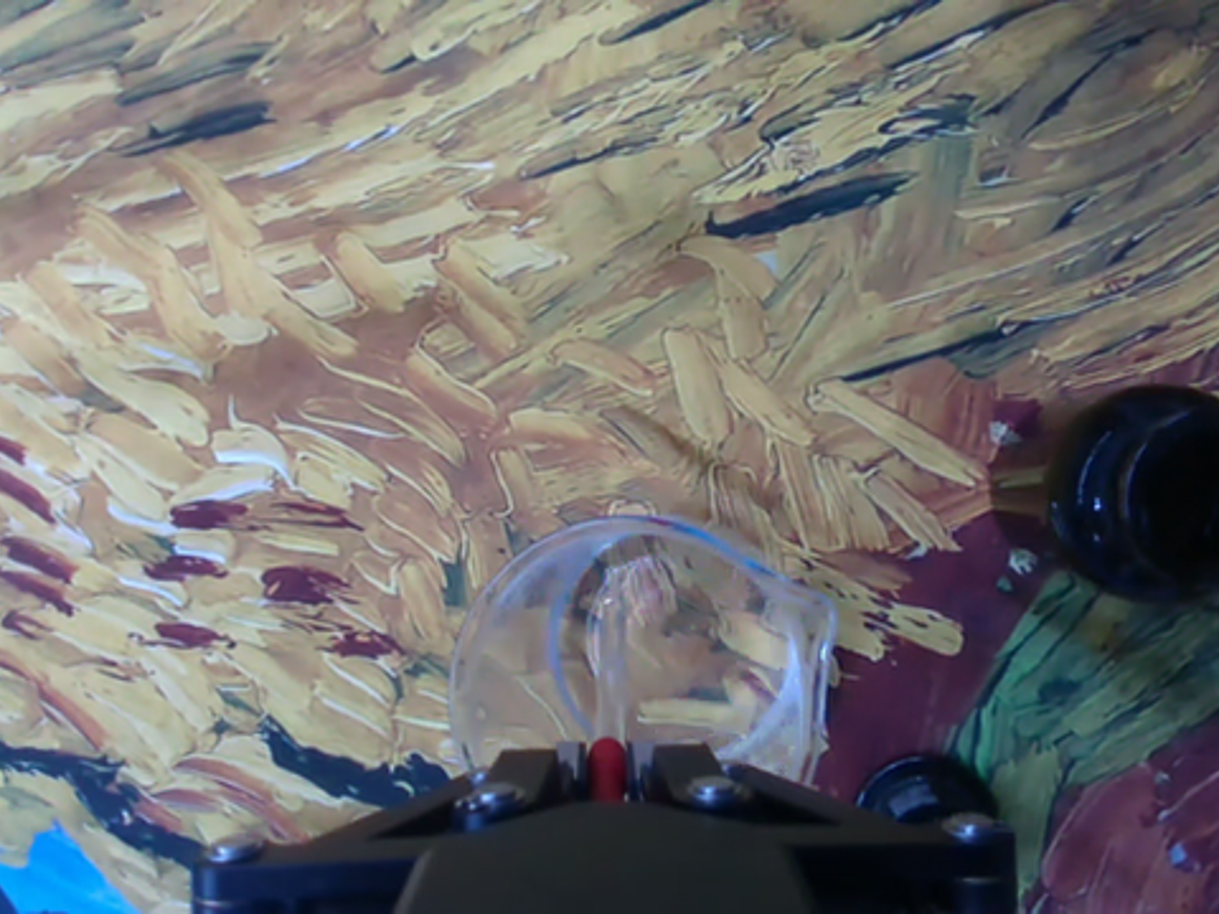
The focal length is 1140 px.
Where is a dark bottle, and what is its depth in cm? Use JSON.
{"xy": [1184, 493], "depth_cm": 25.6}
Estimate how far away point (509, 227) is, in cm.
36.9
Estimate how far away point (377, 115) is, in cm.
37.4
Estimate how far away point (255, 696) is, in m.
0.376
